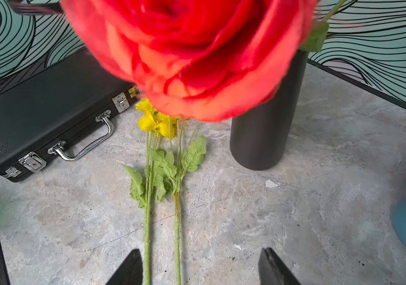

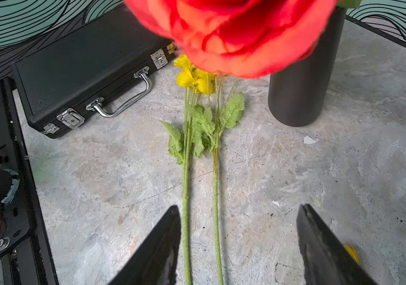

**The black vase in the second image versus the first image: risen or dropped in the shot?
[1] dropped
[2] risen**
[2] risen

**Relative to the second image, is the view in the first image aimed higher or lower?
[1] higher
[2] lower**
[1] higher

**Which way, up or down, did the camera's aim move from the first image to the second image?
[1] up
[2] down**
[2] down

